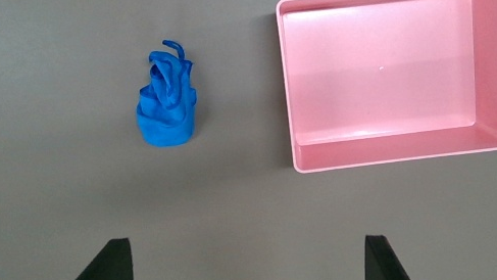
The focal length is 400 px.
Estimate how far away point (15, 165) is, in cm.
64.9
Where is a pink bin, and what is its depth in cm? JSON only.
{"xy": [400, 73], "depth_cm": 62.8}
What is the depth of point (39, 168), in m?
0.650
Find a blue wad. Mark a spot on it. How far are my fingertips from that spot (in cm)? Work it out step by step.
Where the fingertips would meet: at (248, 243), depth ≈ 16.4 cm
Blue wad: at (166, 102), depth ≈ 59.2 cm
Forward = object depth - fingertip depth = 59.2 - 16.4 = 42.8 cm
Right of the fingertips ≈ -15.1 cm
Down from the fingertips ≈ -5.5 cm
Straight-line distance = √(forward² + right² + down²) = √(42.8² + (-15.1)² + (-5.5)²) = 45.7 cm
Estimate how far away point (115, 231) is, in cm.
67.1
